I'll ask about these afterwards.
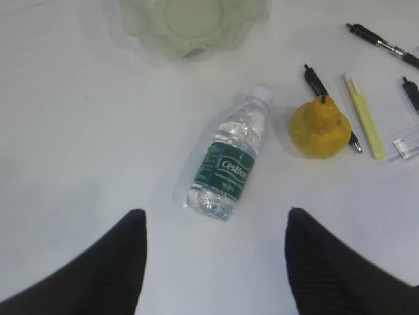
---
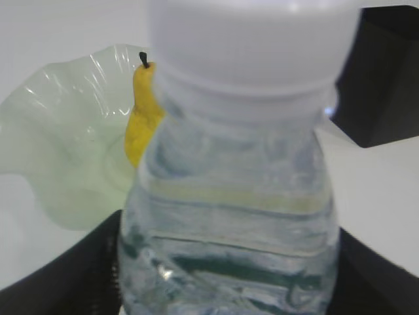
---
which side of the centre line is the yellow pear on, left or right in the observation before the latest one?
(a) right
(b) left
(a)
